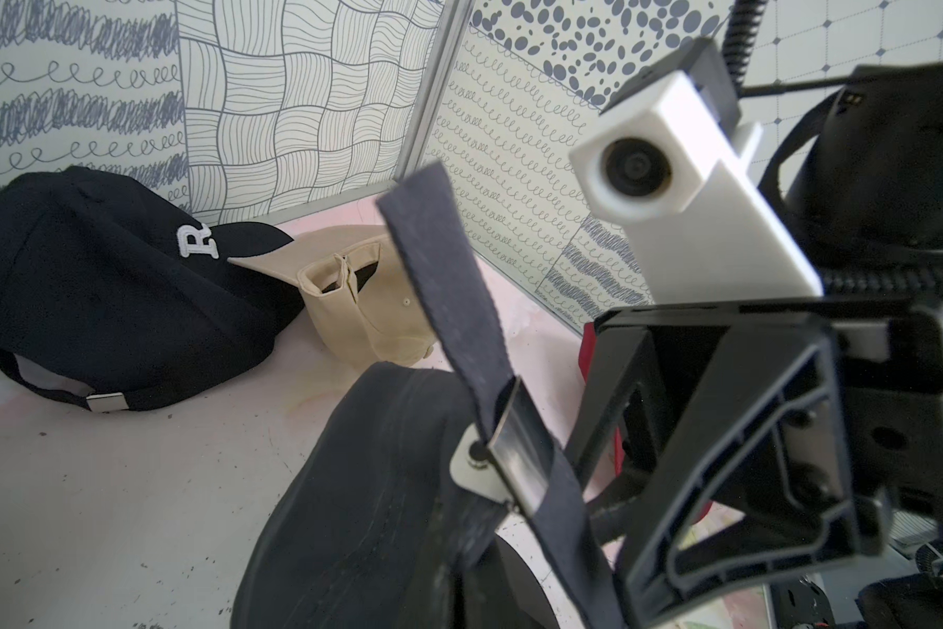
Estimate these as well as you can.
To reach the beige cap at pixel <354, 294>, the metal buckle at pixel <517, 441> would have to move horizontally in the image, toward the left.
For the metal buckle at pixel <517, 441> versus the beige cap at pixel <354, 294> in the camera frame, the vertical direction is down.
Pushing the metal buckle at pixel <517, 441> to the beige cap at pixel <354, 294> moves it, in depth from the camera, farther
